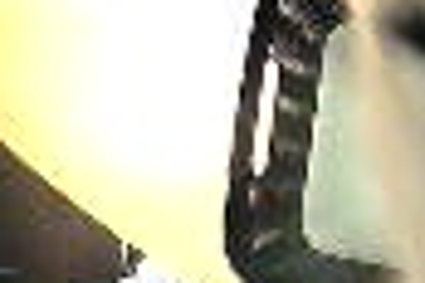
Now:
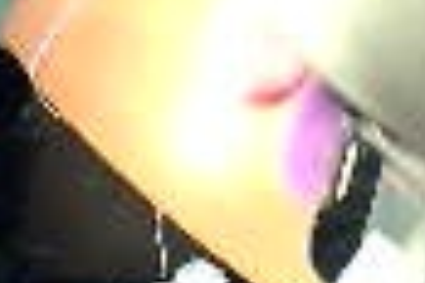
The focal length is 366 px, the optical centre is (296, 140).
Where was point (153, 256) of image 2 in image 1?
[115, 252]
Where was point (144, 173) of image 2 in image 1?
[62, 173]
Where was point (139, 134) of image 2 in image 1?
[51, 130]
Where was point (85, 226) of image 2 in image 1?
[44, 233]
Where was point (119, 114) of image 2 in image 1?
[30, 112]
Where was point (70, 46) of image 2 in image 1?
out of view
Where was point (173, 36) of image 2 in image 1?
[73, 15]
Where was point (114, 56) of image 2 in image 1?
[20, 48]
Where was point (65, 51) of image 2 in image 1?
out of view
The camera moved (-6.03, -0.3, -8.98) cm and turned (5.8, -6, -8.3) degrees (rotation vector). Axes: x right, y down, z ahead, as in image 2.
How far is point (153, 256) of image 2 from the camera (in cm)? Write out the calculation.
Match in image 1: (115, 252)
Lens distortion: too large to triangulate
Estimated depth ≈ 176.0 cm
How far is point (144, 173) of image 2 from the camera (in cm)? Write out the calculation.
Match in image 1: (62, 173)
Lens distortion: too large to triangulate
Estimated depth ≈ 73.9 cm
